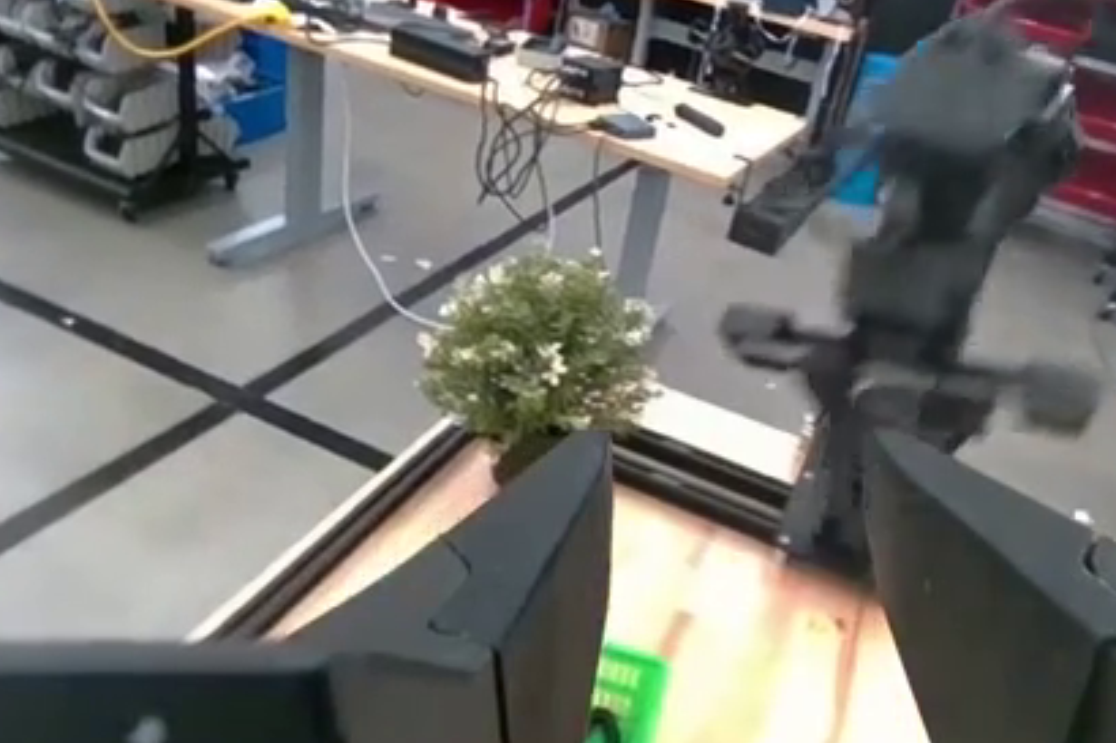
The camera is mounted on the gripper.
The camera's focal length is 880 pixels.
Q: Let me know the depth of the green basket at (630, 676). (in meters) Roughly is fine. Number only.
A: 0.60
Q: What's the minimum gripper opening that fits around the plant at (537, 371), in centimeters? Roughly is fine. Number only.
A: 18
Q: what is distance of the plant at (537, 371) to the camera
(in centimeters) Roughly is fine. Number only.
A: 69
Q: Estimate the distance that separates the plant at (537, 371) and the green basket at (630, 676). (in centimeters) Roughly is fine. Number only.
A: 23
